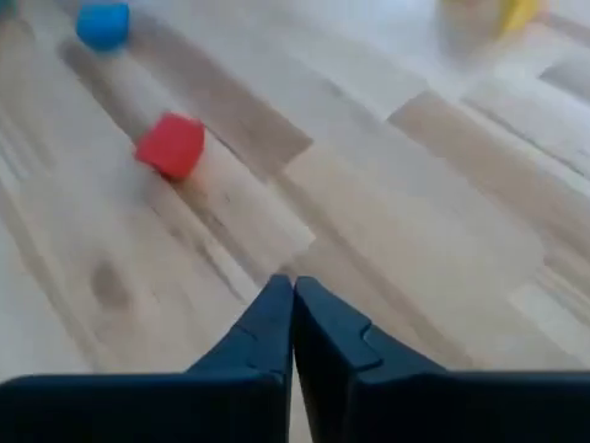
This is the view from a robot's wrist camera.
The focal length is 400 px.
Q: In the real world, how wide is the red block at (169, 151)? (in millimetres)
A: 34 mm.
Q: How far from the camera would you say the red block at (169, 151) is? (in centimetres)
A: 24.5 cm.
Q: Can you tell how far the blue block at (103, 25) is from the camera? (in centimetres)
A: 31.4 cm.
